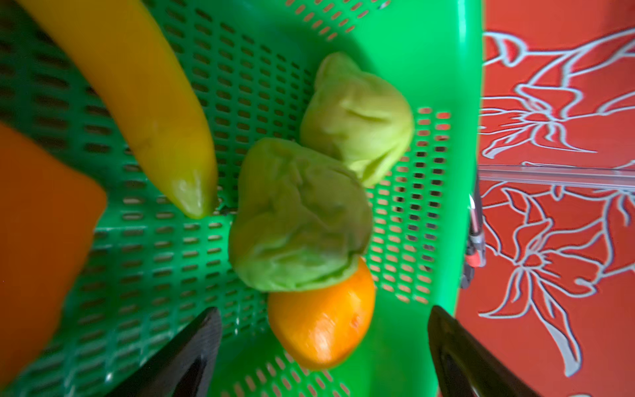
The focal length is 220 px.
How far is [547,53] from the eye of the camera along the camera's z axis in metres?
0.24

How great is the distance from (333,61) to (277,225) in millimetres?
103

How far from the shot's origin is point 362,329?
145mm

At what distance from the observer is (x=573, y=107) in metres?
0.32

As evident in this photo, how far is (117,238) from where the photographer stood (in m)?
0.09

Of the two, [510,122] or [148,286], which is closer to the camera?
[148,286]

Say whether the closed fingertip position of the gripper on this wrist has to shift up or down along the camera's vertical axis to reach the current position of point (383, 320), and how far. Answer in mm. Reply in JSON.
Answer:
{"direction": "down", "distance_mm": 40}

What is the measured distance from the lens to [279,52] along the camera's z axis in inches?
5.53

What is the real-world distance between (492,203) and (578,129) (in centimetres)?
28.4

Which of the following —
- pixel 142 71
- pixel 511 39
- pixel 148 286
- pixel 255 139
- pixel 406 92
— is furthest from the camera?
pixel 511 39

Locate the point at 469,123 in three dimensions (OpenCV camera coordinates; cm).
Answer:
(9.6, -4.1, 14.5)

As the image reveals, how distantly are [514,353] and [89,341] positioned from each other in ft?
2.52

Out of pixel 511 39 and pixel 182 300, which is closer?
pixel 182 300

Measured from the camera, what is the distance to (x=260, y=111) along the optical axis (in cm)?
13.4

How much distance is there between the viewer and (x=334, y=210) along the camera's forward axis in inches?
3.64

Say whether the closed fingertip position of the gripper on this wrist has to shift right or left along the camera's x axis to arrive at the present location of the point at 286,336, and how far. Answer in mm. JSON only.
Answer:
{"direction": "left", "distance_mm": 20}

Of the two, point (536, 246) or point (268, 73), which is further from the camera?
point (536, 246)

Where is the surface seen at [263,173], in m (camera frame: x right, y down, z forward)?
(-0.026, -0.007, 0.098)

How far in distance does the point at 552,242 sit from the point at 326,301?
676 mm

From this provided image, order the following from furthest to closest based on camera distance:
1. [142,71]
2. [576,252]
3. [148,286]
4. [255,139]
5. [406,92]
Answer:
[576,252], [406,92], [255,139], [148,286], [142,71]

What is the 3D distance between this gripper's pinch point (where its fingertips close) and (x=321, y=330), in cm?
3.6

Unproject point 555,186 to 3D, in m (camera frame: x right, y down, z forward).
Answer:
(0.563, -0.009, 0.539)

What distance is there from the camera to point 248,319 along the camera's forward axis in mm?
143

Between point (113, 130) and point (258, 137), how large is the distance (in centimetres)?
6.4

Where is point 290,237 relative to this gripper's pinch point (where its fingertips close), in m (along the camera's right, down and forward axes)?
(-0.012, -0.034, -0.007)

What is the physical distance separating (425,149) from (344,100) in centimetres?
7.7

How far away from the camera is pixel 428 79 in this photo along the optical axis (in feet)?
0.49
